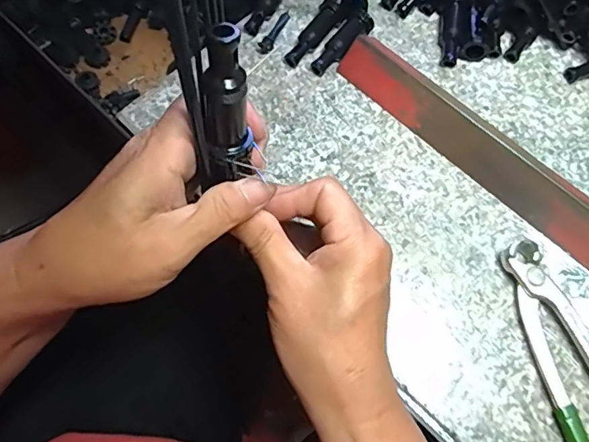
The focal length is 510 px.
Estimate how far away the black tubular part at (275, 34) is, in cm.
44.0
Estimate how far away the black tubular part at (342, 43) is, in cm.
42.9
